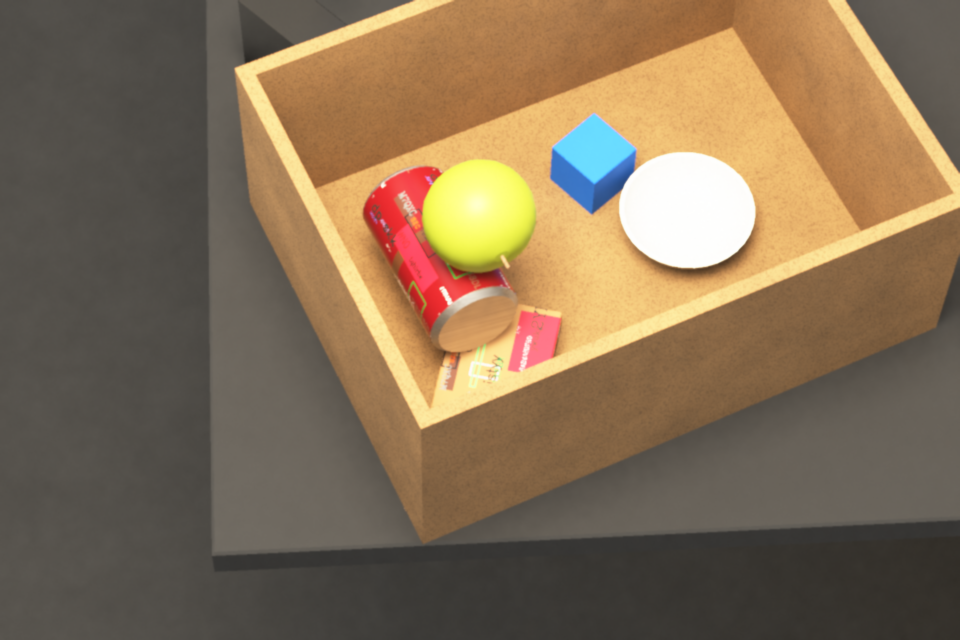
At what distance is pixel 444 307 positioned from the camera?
183.6cm

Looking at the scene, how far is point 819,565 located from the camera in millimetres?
2726

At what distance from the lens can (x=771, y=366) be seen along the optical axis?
6.111 feet

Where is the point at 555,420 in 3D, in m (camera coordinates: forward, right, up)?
(1.778, 0.049, -0.065)

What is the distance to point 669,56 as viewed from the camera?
2.045 metres

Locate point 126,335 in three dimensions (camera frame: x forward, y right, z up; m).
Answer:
(2.846, -0.369, -0.016)

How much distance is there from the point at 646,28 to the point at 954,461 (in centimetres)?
39.2

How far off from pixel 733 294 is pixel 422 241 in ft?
0.764

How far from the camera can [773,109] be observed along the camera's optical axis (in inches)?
79.61

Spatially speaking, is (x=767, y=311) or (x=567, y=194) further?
(x=567, y=194)

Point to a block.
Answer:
(592, 163)

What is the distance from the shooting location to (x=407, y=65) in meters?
1.903

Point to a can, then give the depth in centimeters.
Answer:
(426,277), 185.0 centimeters

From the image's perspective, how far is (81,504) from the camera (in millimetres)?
2750

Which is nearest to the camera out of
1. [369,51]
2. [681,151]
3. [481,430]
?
[481,430]

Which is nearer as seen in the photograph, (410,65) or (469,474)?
(469,474)

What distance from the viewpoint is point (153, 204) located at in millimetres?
2926

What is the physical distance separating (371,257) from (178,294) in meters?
0.947

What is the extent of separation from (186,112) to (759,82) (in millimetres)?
1090
